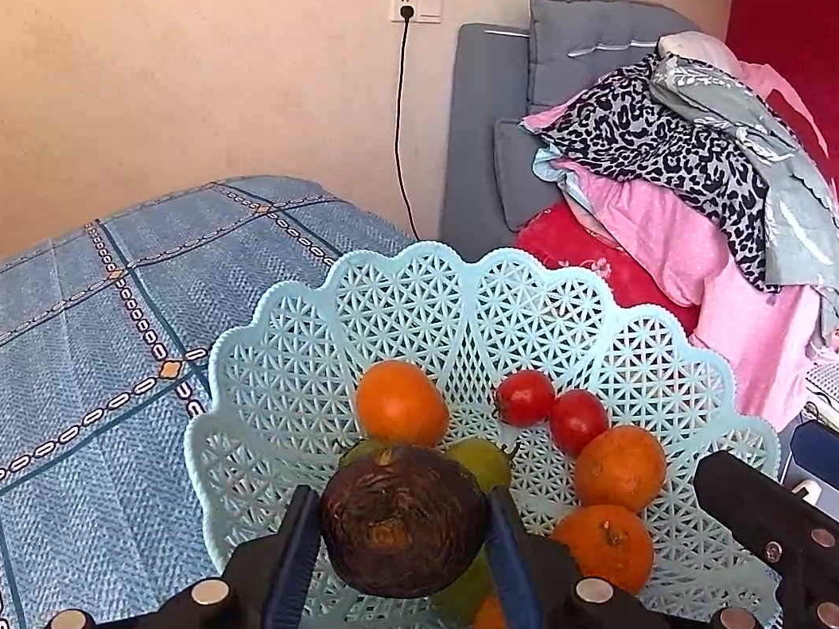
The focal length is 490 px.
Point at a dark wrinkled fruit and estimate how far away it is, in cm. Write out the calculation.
Pixel: (402, 514)
Opposite edges: (321, 522), (487, 522)
Span in the image = 487 - 321 = 166 px
Physical span ≈ 3.9 cm
Depth = focal length × physical span / span in the image = 490 × 3.9 / 166 = 11.5 cm
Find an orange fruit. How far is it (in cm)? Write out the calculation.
Pixel: (402, 406)
Opposite edges: (354, 396), (447, 409)
Span in the image = √((447 - 354)² + (409 - 396)²) = 94 px
Physical span ≈ 3.7 cm
Depth = focal length × physical span / span in the image = 490 × 3.7 / 94 = 19.3 cm
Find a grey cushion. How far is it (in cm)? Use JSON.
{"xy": [525, 195], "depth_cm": 131.0}
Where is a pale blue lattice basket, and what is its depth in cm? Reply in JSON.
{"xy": [277, 428], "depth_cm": 18.0}
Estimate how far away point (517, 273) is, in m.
0.240
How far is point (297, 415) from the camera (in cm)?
19.1
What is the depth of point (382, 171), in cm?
133.2
